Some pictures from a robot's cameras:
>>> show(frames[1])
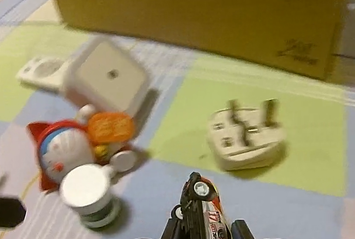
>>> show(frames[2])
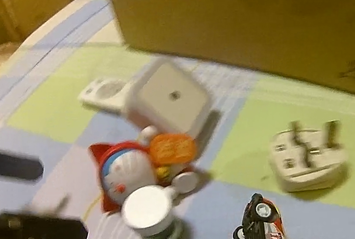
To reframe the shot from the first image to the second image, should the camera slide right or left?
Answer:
Left
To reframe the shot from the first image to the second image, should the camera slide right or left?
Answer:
Left
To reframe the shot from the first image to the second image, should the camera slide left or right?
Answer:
Left
